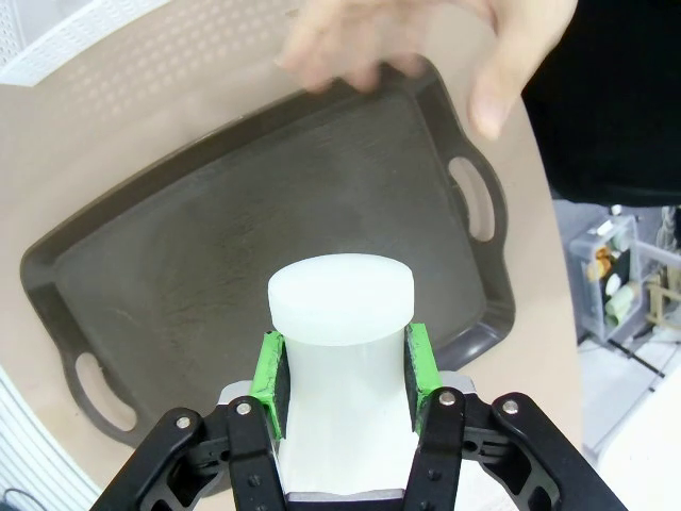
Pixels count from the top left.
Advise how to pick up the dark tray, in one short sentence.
Hold it by the cut-out handles at both ends and keep it level.

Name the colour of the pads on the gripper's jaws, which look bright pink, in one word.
Green

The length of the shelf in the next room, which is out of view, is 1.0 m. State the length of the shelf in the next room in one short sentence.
The shelf in the next room is 1.0 m long.

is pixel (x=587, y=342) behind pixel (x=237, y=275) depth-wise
Yes.

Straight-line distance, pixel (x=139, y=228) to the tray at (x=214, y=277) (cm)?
7.4 cm.

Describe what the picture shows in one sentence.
A gripper holds a white cylindrical container with a wide top above a dark tray with two handles on a beige table, while a person's hand reaches in from the top.

